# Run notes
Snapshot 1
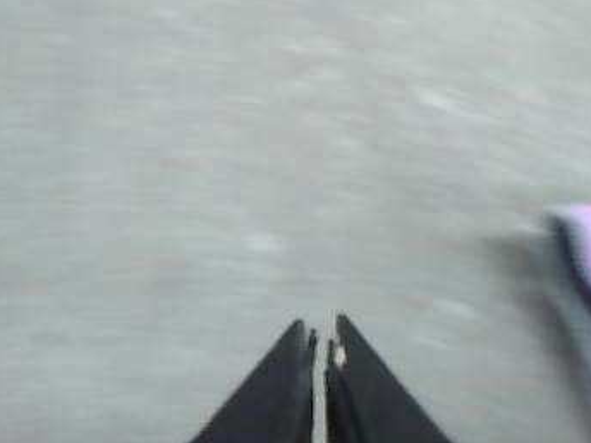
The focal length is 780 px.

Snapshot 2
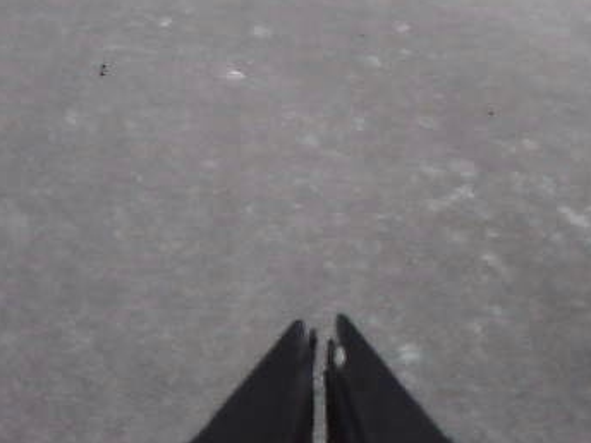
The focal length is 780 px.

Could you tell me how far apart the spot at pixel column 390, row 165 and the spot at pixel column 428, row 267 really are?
8.4cm.

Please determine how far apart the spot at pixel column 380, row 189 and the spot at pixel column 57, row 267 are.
16.2cm.

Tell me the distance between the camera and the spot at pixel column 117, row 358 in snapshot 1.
25.5cm.

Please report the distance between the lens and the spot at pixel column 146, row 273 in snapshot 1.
28.1cm.

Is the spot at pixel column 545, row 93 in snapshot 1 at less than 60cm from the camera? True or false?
True.

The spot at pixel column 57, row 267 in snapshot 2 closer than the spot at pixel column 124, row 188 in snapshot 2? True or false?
True.

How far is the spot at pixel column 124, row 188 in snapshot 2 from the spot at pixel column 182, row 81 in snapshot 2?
11.8cm.

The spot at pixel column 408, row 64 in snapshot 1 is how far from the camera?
41.7cm.

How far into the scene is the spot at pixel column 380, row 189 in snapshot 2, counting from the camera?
39.4cm.

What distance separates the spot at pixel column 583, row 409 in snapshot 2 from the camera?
29.2cm.

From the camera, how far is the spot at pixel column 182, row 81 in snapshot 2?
46.1cm.

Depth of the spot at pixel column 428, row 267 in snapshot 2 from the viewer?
34.8cm.

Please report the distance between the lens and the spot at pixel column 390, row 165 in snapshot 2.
41.5cm.

